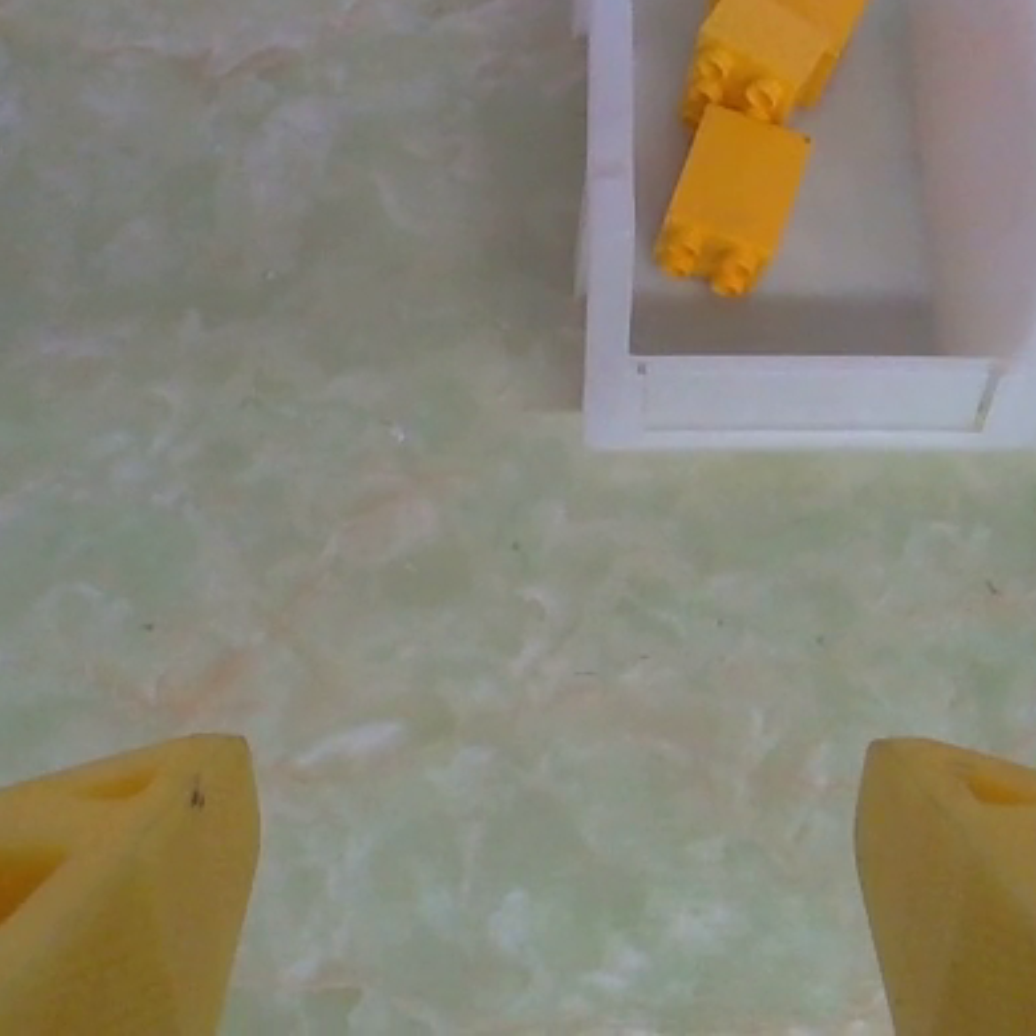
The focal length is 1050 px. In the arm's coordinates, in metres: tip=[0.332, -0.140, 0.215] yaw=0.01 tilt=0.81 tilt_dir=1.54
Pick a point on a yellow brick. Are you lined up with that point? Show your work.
Yellow brick: pixel (742, 173)
Going straight down, the gripper lands at: (521, 722)
Offset right in the image ~ 0.057 m
Offset up in the image ~ 0.147 m
Image right, in the arm's axes = (cos(yaw), sin(yaw)) = (cos(0.01), sin(0.01)) = (1.000, 0.010)
Image up, in the arm's axes = (-sin(yaw), cos(yaw)) = (-0.010, 1.000)
Move = offset right * image right + offset up * image up = 0.057 * (1.000, 0.010) + 0.147 * (-0.010, 1.000) = (0.056, 0.148) m
Target = tip + move = (0.332, -0.140) + (0.056, 0.148) = (0.388, 0.008) m
Length of the move = sqrt(0.056**2 + 0.148**2) = 0.158 m
Lined up (within 0.02 m)? 0.158 >= 0.02, so no
